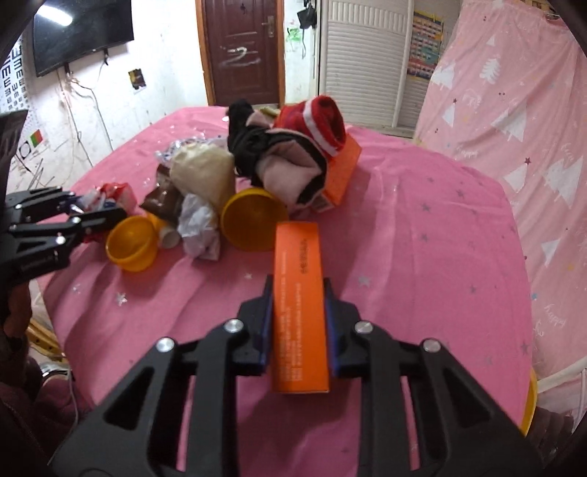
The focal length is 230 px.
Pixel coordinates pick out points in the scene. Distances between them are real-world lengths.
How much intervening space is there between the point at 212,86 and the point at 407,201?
2715mm

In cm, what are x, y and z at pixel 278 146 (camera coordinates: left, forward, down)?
(1.1, 12.9, -5.1)

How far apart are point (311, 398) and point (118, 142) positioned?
6.066 ft

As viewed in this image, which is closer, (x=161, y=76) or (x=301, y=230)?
(x=301, y=230)

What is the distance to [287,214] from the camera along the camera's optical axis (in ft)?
0.45

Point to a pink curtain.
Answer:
(513, 91)

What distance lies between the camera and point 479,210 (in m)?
0.18

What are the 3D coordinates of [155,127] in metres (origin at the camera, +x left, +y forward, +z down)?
(0.258, 0.318, -0.189)

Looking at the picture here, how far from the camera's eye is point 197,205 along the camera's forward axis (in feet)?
0.43

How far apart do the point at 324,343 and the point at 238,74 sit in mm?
2717

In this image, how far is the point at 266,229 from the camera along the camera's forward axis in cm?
14.4

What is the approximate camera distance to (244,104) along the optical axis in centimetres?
15.6

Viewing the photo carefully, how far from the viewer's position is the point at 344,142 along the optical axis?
16.2cm

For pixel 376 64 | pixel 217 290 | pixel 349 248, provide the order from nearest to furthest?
pixel 217 290 < pixel 349 248 < pixel 376 64

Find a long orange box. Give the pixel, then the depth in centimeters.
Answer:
(298, 305), 9.6 centimeters

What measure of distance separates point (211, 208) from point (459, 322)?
17.7 cm

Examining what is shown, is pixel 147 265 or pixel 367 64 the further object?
pixel 367 64

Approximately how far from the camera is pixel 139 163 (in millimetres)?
235

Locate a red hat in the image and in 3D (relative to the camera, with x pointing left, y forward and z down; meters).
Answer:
(323, 124), at (-0.018, 0.148, -0.076)

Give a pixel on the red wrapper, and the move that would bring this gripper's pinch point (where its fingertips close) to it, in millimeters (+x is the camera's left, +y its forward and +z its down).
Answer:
(114, 193), offset (159, 16, -70)

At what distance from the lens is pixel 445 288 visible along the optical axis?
128mm
